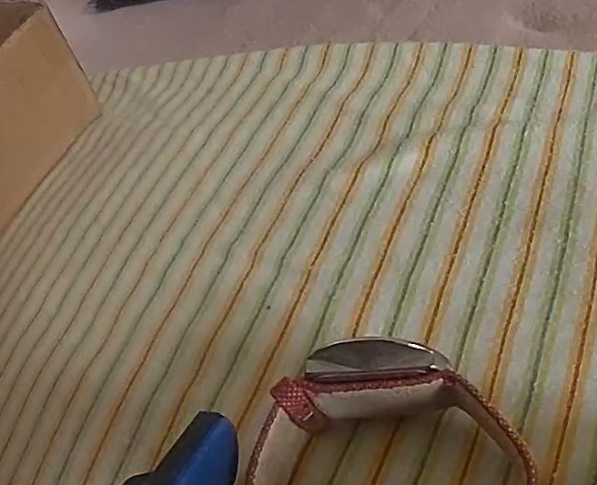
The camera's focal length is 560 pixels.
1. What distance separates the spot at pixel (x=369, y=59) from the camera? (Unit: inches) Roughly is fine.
8 in
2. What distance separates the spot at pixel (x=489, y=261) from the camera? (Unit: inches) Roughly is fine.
6 in
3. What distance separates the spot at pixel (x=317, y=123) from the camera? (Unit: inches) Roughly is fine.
8 in
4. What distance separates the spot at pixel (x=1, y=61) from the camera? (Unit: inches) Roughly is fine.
8 in
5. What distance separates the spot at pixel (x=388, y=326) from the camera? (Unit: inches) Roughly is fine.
5 in
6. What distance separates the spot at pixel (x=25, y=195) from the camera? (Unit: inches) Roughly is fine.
9 in
